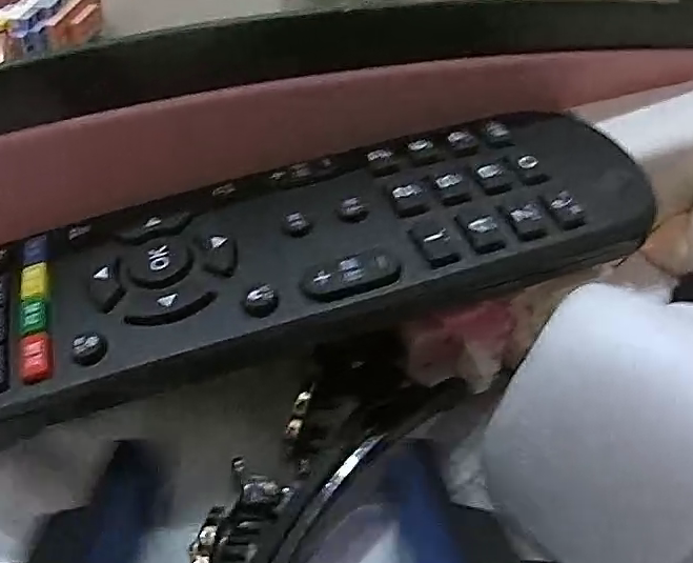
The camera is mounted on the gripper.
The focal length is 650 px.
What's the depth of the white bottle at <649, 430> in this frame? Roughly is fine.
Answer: 86 mm
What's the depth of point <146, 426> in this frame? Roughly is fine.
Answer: 118 mm
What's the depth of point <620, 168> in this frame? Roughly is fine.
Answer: 125 mm
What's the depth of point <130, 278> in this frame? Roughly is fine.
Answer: 105 mm
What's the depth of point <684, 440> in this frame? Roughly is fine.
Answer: 83 mm
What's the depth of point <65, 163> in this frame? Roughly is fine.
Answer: 108 mm
